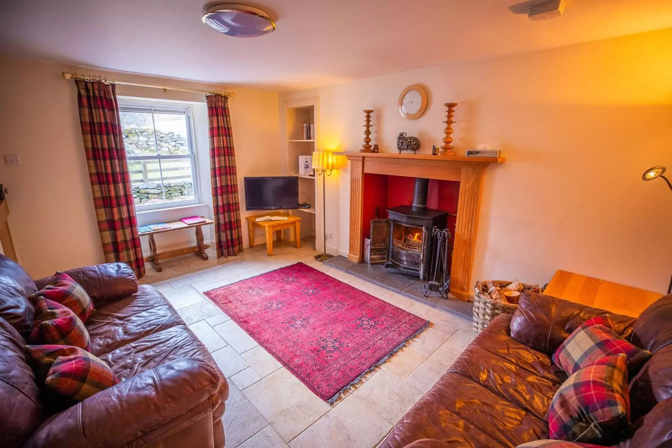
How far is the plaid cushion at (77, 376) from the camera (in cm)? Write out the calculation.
Endpoints: (25, 345), (115, 384)
True size ≈ 41.1 cm
Size in the image = √((115 - 25)² + (384 - 345)²) = 98 px
Focal length ≈ 310 px
Depth = focal length × true size / size in the image = 310 × 41.1 / 98 = 130.0 cm
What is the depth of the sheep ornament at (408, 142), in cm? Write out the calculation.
Endpoints: (396, 142), (420, 142)
True size ≈ 25.6 cm
Size in the image = 420 - 396 = 24 px
Depth = focal length × true size / size in the image = 310 × 25.6 / 24 = 330.7 cm
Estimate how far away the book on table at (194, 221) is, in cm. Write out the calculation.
Endpoints: (180, 221), (204, 218)
True size ≈ 33.4 cm
Size in the image = √((204 - 180)² + (221 - 218)²) = 24 px
Depth = focal length × true size / size in the image = 310 × 33.4 / 24 = 431.4 cm
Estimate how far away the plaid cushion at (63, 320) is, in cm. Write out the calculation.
Endpoints: (29, 334), (90, 342)
True size ≈ 31.5 cm
Size in the image = √((90 - 29)² + (342 - 334)²) = 62 px
Depth = focal length × true size / size in the image = 310 × 31.5 / 62 = 157.5 cm
